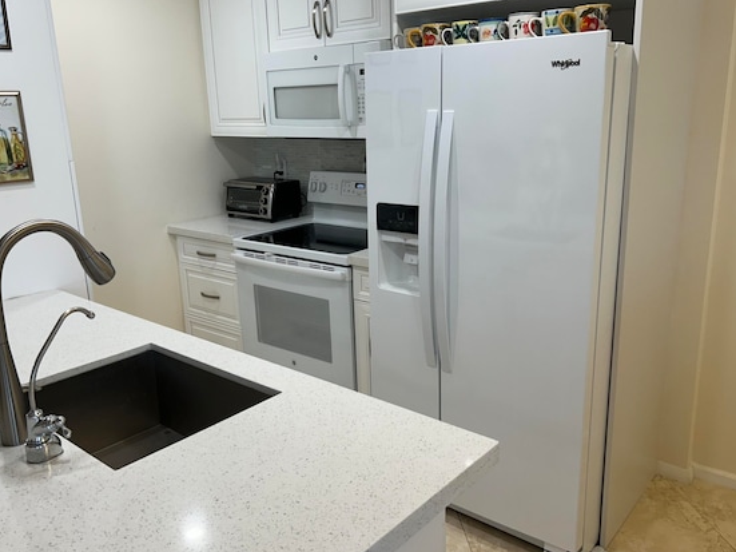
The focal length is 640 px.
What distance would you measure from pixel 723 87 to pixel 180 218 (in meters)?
2.52

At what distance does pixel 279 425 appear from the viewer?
4.18 feet

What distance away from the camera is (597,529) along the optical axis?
88.6 inches

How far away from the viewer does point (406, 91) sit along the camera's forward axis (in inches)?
82.4

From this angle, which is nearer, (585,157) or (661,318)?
(585,157)

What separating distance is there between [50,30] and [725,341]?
2663mm

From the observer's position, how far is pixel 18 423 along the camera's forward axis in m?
1.21

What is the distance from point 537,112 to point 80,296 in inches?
66.1

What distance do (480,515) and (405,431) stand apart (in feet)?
4.17

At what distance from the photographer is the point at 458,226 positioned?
2079 millimetres

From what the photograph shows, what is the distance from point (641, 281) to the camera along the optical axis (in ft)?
7.07

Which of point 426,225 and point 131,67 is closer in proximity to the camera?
point 426,225

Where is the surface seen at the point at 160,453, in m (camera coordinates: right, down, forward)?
(-0.38, 0.33, 1.18)

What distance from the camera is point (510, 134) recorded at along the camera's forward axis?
1901mm

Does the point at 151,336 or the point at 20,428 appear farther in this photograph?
the point at 151,336

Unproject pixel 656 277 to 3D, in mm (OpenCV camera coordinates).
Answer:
(1023, 4, 2298)

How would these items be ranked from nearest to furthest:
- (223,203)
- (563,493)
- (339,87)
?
(563,493), (339,87), (223,203)

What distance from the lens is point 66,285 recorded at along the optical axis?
2270 mm

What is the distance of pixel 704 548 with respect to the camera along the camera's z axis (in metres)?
2.26

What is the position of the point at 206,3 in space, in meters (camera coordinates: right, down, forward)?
(-0.81, -1.37, 3.19)

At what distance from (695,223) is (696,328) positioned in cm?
40

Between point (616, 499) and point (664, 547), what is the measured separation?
0.77 ft

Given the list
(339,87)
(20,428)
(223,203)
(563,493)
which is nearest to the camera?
(20,428)
